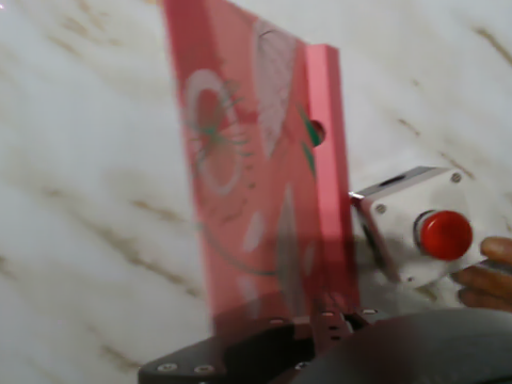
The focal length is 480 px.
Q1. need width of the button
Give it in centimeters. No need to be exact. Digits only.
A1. 3

